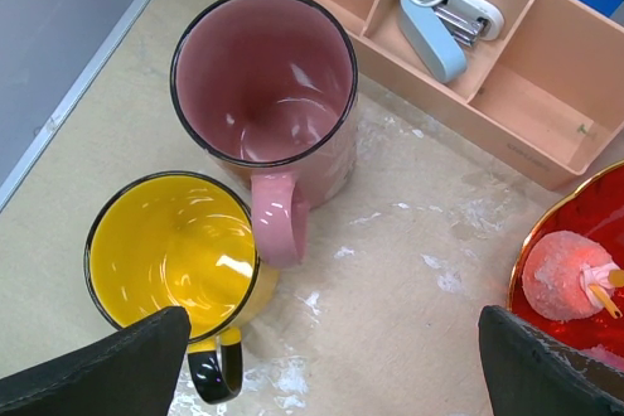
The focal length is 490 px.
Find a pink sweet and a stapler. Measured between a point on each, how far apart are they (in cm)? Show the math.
Pink sweet: at (564, 255), depth: about 29.3 cm
Stapler: at (444, 17), depth: about 30.5 cm
Difference across the image: about 16.4 cm
Depth difference = 30.5 - 29.3 = 1.2 cm
Total distance = sqrt(difference across the image^2 + depth difference^2) = sqrt(16.4^2 + 1.2^2) = 16.4 cm
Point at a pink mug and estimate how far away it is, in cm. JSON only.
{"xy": [265, 69], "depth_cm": 28.7}
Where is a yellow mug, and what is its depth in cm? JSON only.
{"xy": [169, 242], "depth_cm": 31.6}
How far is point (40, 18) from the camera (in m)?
0.34
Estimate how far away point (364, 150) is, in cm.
34.3
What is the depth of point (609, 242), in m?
0.32
